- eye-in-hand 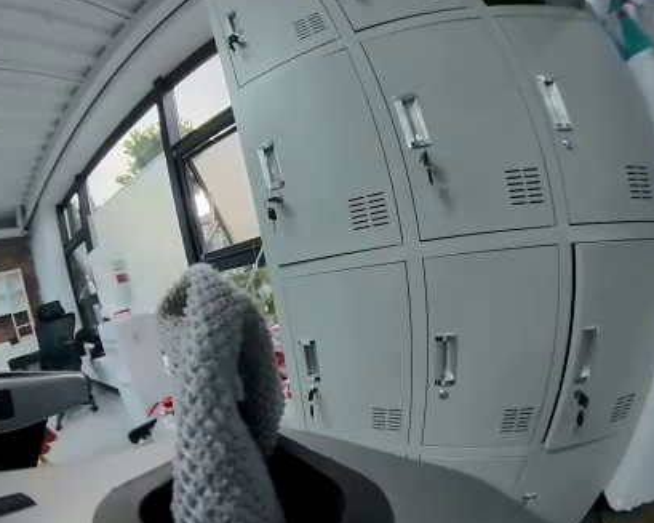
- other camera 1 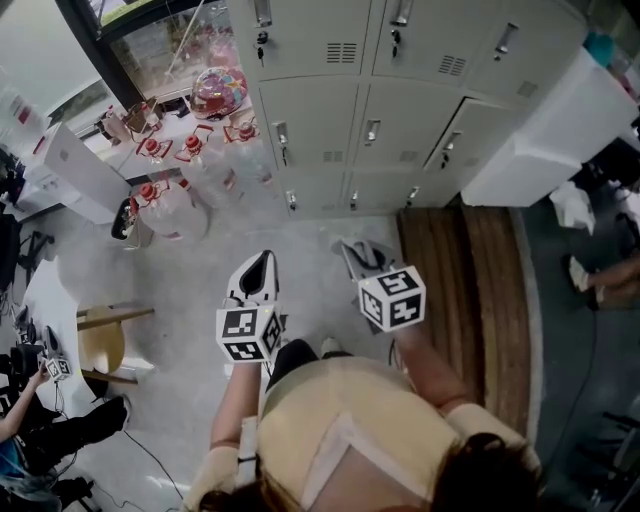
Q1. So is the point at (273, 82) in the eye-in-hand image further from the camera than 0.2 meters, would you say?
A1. yes

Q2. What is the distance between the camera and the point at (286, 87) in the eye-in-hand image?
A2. Around 0.503 meters.

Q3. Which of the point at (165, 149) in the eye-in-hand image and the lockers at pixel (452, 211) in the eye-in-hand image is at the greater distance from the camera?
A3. That's the point at (165, 149) in the eye-in-hand image.

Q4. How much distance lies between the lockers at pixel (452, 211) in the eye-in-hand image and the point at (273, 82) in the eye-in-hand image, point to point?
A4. Roughly 0.470 meters in a straight line.

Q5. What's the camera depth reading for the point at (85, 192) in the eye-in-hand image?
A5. The depth is 1.939 meters.

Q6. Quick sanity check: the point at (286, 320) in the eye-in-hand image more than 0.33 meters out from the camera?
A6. yes

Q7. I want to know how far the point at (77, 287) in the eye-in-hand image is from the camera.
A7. About 2.116 meters.

